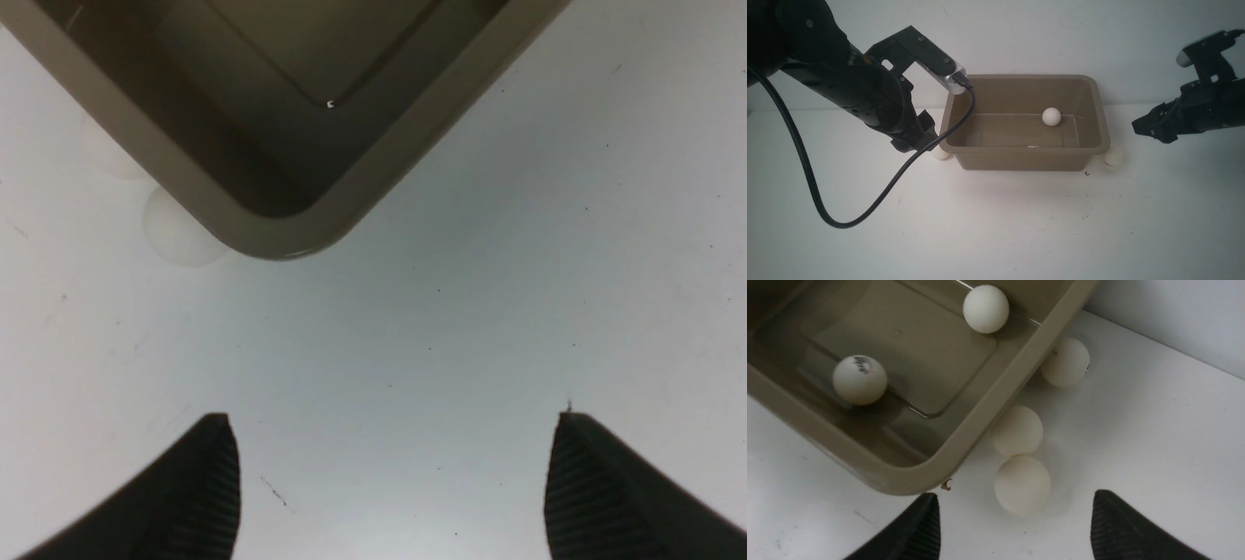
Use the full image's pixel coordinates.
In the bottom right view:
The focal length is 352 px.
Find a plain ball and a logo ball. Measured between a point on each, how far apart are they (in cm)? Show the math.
Plain ball: at (985, 308), depth ≈ 30.4 cm
Logo ball: at (859, 380), depth ≈ 27.5 cm
Gap across the image ≈ 11.6 cm
Depth gap = 30.4 − 27.5 = 2.9 cm
Straight-line distance = √(gap across the image² + depth gap²) = √(11.6² + 2.9²) = 12.0 cm
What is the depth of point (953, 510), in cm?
26.7
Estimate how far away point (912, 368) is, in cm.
31.7
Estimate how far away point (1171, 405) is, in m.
0.30
